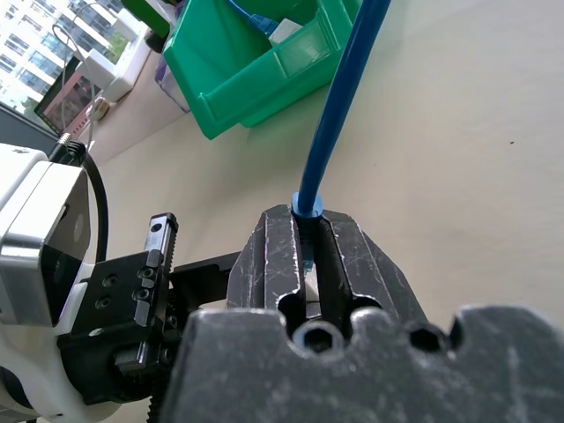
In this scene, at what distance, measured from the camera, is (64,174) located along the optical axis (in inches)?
4.39

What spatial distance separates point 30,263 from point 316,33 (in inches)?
7.26

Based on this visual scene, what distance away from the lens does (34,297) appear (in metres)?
0.095

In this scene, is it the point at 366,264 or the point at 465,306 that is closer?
the point at 366,264

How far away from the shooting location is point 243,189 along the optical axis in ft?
0.810

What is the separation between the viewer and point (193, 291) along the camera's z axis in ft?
0.538

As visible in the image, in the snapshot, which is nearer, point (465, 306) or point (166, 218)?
point (465, 306)

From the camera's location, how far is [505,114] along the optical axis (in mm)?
145

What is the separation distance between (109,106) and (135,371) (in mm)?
638

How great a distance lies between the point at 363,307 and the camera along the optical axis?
66 mm

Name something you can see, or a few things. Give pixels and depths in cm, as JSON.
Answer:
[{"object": "bin", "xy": [256, 70], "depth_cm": 22.2}]

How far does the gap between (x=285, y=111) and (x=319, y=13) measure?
3.09 inches

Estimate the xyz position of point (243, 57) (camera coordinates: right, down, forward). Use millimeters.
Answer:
(-29, -133, 297)

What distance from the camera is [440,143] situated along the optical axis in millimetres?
160

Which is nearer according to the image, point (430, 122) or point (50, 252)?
point (50, 252)

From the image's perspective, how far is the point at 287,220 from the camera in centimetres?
8.6

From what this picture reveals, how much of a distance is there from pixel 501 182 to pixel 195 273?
134mm

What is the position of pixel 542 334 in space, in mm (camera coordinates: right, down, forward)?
(36, 17, 46)
